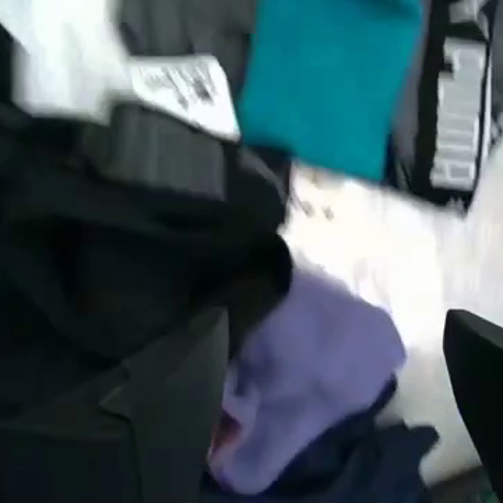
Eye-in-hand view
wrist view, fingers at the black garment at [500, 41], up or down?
up

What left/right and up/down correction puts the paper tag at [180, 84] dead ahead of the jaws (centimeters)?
6.8 cm left / 5.5 cm up

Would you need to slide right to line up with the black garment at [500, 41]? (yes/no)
yes

